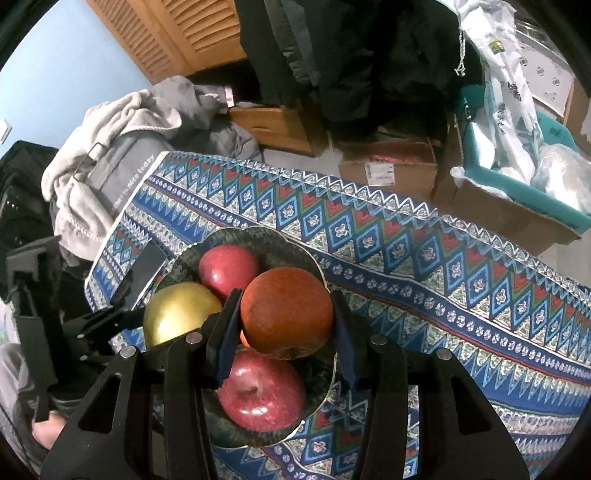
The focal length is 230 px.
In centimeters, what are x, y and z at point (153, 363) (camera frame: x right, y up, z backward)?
(-5.0, -4.7, -6.6)

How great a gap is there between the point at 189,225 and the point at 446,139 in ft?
1.923

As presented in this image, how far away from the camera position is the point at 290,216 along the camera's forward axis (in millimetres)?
286

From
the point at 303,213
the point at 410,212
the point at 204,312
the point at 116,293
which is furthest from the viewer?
the point at 116,293

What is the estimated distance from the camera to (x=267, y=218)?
30.1 cm

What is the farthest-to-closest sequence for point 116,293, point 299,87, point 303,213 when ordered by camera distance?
point 299,87
point 116,293
point 303,213

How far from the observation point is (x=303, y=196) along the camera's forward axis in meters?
0.285

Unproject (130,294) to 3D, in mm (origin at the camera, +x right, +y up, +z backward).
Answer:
(-274, -98, -327)

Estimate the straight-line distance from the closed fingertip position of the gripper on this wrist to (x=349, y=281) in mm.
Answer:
119

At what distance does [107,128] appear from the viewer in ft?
1.182

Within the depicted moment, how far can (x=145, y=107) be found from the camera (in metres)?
0.434

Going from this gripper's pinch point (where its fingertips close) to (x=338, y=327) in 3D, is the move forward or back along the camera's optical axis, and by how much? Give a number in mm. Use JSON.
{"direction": "back", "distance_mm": 36}

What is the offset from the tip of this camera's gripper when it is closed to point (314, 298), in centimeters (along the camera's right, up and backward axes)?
(1.1, 1.1, 3.4)

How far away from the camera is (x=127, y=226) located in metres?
0.409

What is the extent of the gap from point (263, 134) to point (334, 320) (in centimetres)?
83.9

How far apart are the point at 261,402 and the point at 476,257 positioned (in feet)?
0.772

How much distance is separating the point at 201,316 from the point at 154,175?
15.15 inches

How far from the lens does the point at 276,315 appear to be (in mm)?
91

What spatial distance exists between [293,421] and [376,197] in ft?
0.777

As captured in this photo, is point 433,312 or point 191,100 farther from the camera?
point 191,100

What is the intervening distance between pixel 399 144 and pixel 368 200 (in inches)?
17.60

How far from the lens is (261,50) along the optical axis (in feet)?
1.232

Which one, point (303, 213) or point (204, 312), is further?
point (303, 213)

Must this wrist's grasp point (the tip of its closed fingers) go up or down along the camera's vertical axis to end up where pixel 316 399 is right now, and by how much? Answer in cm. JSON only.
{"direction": "down", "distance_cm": 9.0}

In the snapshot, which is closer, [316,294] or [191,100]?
[316,294]

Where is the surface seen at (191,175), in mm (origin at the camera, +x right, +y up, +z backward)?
(-175, 117, -387)

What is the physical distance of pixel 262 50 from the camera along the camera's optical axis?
1.226ft
